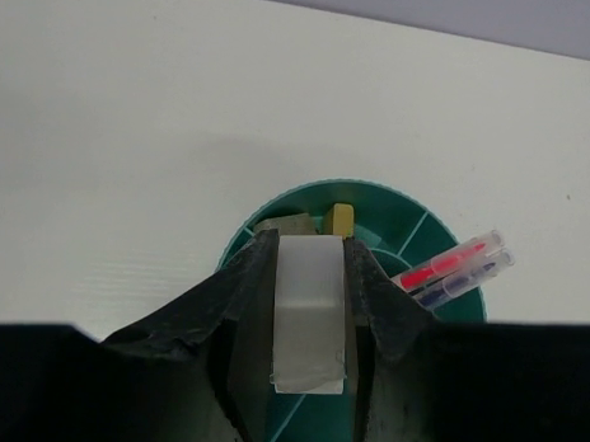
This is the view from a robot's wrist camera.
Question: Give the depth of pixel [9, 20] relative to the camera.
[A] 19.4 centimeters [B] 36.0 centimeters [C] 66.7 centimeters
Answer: B

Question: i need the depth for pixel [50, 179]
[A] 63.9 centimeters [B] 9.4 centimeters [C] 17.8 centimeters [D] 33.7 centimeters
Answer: D

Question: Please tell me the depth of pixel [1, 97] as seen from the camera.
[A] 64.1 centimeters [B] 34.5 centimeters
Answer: B

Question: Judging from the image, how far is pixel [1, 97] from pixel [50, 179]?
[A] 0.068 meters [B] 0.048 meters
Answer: A

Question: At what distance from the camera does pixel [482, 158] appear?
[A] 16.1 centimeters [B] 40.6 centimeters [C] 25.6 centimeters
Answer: B

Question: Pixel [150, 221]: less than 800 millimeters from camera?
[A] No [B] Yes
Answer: B

